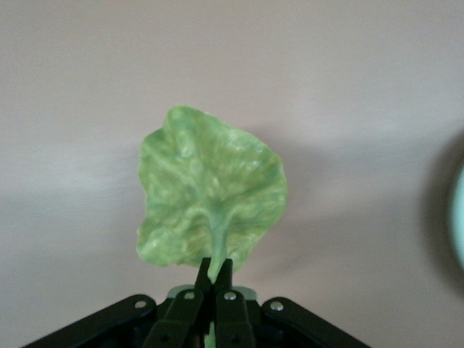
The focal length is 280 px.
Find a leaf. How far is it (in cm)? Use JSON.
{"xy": [213, 180], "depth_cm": 15.0}
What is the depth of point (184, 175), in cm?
15.0
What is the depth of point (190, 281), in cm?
25.4
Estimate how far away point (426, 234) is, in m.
0.26
